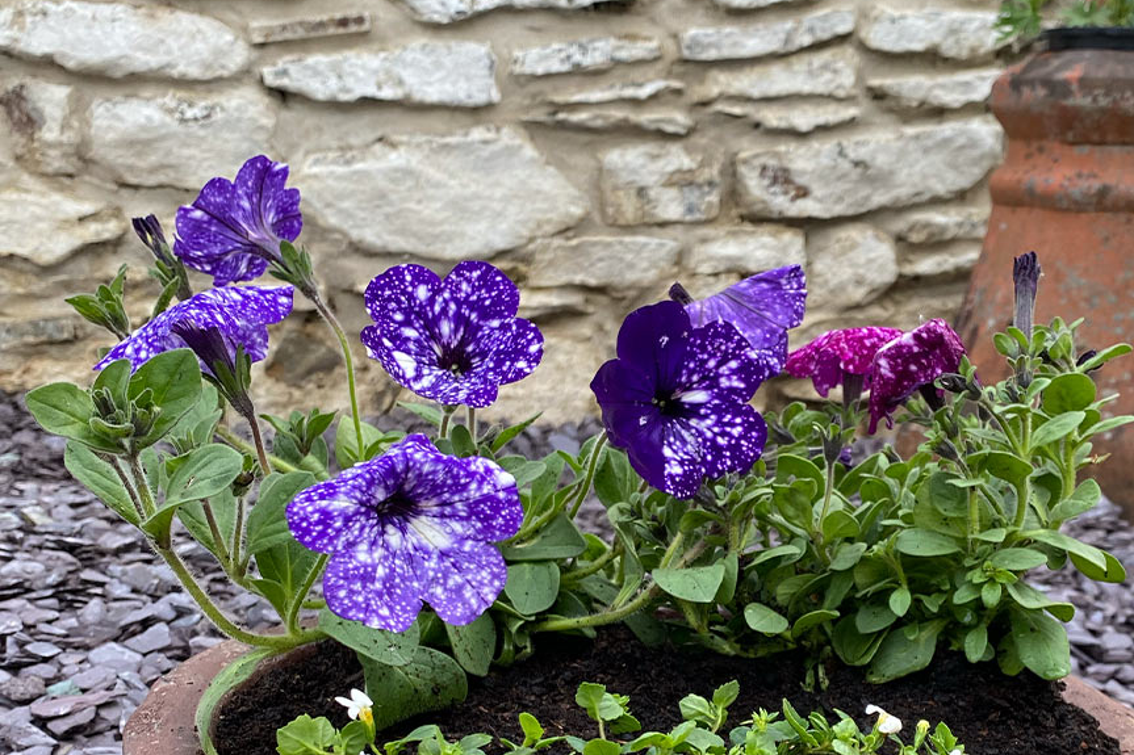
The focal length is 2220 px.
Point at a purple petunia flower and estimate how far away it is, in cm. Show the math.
Location: (410, 535)
Endpoints: (298, 541), (521, 524)
Span in pixels = √((521 - 298)² + (541 - 524)²) = 224 px
Real span ≈ 6.8 cm
Distance from the camera = focal length · real span / span in pixels = 2220 · 6.8 / 224 = 67.4 cm
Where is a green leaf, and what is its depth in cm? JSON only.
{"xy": [216, 701], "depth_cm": 74.1}
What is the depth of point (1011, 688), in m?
0.816
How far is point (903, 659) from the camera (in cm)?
79.8
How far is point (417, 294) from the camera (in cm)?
74.5
